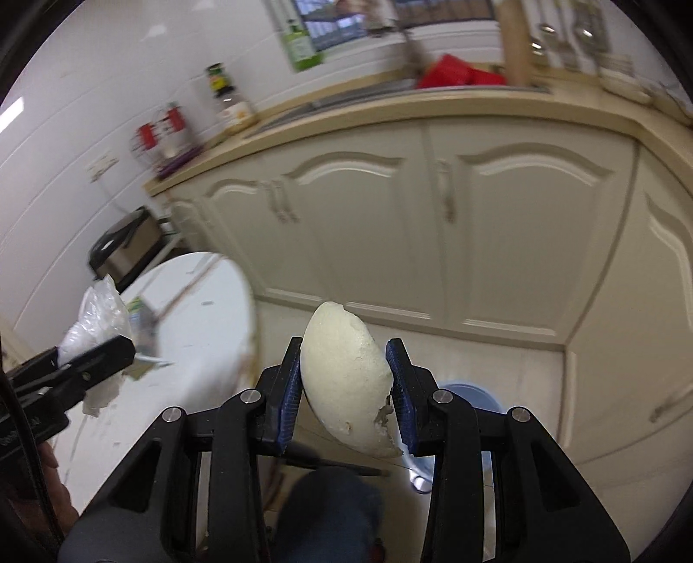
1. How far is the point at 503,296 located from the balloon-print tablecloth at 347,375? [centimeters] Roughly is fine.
Balloon-print tablecloth not found.
2. Give a pixel on any cream cabinets, and its distance along the optical axis in centimeters.
390,225, 64 centimeters
3. Which is farther out, the point at 302,64 or the pale bun?
The point at 302,64.
4. Compute the depth of the point at 368,427 in camera coordinates. [centimeters] Roughly is fine.
8 centimeters.
5. From this vantage point, how far off is the point at 167,200? [centimeters] Roughly is fine.
101 centimeters.
